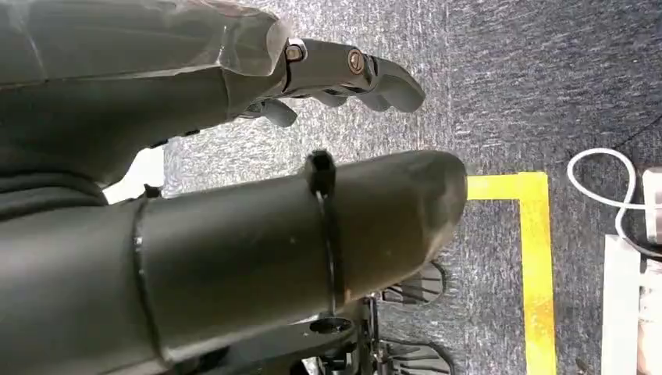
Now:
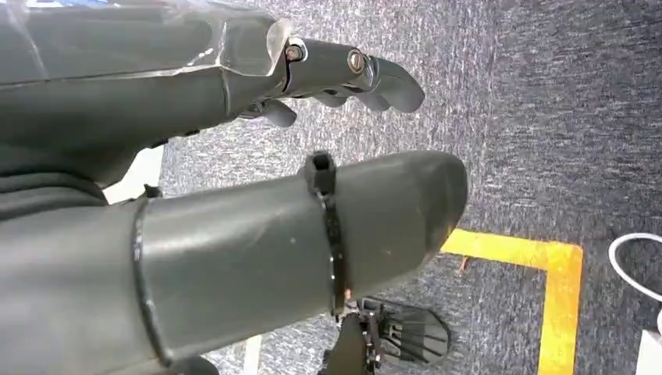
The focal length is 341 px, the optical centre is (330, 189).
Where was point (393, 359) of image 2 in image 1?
[398, 305]
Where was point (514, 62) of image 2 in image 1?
[464, 14]
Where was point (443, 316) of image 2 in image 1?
[435, 259]
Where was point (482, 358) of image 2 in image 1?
[474, 289]
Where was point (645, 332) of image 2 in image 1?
[607, 236]
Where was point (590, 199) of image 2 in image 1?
[548, 128]
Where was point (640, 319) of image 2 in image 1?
[602, 226]
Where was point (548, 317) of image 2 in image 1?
[525, 241]
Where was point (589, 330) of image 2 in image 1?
[562, 245]
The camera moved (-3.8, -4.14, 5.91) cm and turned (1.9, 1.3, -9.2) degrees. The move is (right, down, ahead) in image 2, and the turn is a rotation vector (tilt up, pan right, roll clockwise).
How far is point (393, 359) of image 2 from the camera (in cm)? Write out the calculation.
Same point in image 1: (398, 305)
Lens distortion: small
Without the rotation = (398, 305) rotated by (-1.9, -1.3, 9.2) degrees = (370, 326)
Disparity in y = 326 - 359 = -33 px
Pixels from centre = 326 - 189 = 137 px
Depth = (focal length * move down - pixels from centre * move ahead) / disparity = (341 * (-4.14) - 137 * 5.91) / (-33) = (-1411.74 - 809.67) / (-33) = -2221.41 / (-33) = 67.3 cm
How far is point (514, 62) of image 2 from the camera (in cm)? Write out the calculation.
Same point in image 1: (464, 14)
Lens distortion: small
Without the rotation = (464, 14) rotated by (-1.9, -1.3, 9.2) degrees = (478, 52)
Disparity in x = 478 - 514 = -36 px
Pixels from centre = 478 - 330 = 148 px
Depth = (focal length * move right - pixels from centre * move ahead) / disparity = (341 * (-3.8) - 148 * 5.91) / (-36) = (-1295.8 - 874.68) / (-36) = -2170.48 / (-36) = 60.3 cm
